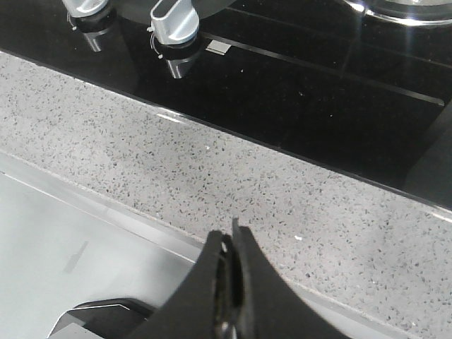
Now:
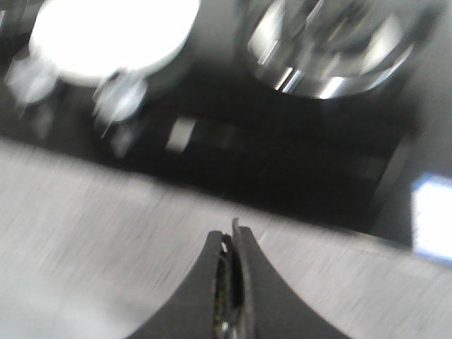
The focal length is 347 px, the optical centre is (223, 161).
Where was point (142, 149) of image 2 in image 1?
[201, 75]
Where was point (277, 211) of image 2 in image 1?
[342, 157]
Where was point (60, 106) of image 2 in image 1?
[115, 17]
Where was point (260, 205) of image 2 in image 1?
[325, 149]
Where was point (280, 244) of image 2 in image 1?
[342, 192]
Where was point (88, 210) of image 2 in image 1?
[148, 137]
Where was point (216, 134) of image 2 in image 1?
[281, 63]
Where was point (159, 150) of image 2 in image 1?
[219, 77]
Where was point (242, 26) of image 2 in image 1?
out of view
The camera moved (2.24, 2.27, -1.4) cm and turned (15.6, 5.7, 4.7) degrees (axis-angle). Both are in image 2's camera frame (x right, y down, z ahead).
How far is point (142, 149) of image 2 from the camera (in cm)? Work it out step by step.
Same point in image 1: (201, 75)
Lens distortion: small
Without the rotation = (201, 75) rotated by (-15.6, -5.7, -4.7) degrees = (164, 174)
Shift in y = 174 - 149 = 25 px
Pixels from centre = 174 - 161 = 13 px
Depth = (focal length * move down - pixels from centre * move ahead) / shift = (347 * 2.27 - 13 * (-1.4)) / 25 = (787.69 - (-18.2)) / 25 = 805.89 / 25 = 32.2 cm
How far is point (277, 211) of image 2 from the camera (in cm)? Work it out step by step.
Same point in image 1: (342, 157)
Lens distortion: small
Without the rotation = (342, 157) rotated by (-15.6, -5.7, -4.7) degrees = (311, 244)
Shift in x = 311 - 277 = 34 px
Pixels from centre = 311 - 223 = 88 px
Depth = (focal length * move right - pixels from centre * move ahead) / shift = (347 * 2.24 - 88 * (-1.4)) / 34 = (777.28 - (-123.2)) / 34 = 900.48 / 34 = 26.5 cm
